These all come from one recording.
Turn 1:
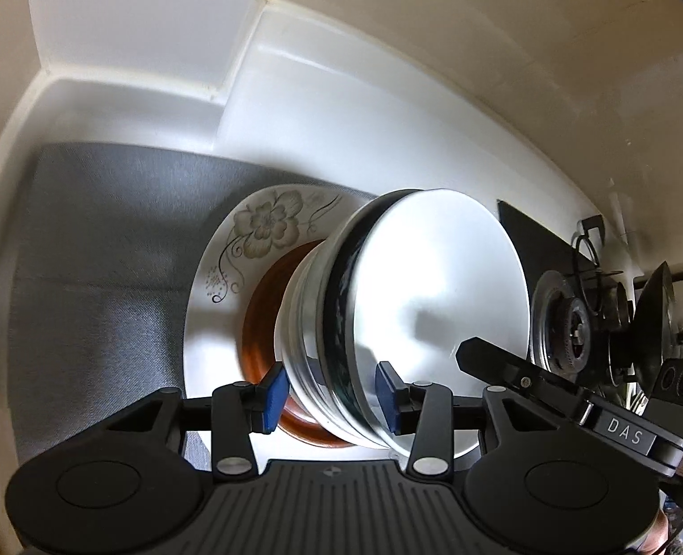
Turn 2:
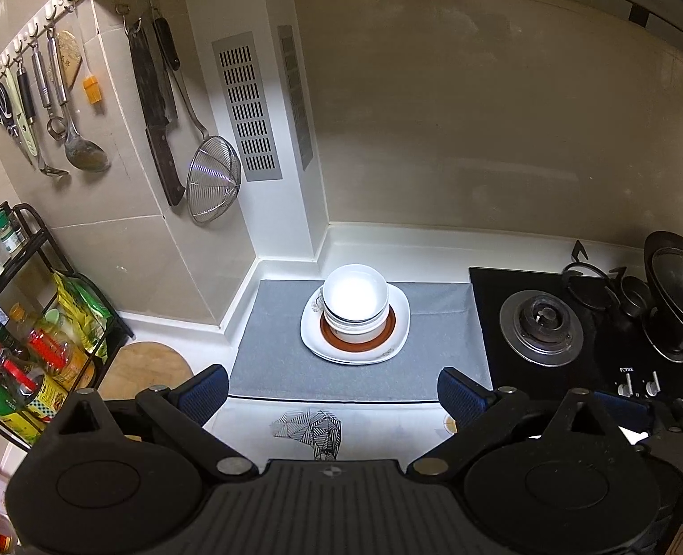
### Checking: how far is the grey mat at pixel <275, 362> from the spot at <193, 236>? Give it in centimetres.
Approximately 29.2 cm.

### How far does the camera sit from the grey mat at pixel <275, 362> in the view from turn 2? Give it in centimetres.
Maybe 65.6 cm.

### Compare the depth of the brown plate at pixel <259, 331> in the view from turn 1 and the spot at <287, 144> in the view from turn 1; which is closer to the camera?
The brown plate at pixel <259, 331> in the view from turn 1.

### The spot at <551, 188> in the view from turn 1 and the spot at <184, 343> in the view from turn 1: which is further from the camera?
The more distant is the spot at <551, 188> in the view from turn 1.

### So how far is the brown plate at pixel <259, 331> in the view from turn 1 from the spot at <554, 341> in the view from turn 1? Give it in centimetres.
About 43.5 cm, straight-line.

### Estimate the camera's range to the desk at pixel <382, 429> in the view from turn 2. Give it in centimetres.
Approximately 54.3 cm.

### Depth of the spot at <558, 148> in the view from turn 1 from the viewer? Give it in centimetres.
Maybe 42.3 cm.

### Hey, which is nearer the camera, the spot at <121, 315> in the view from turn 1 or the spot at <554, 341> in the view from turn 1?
The spot at <121, 315> in the view from turn 1 is closer.

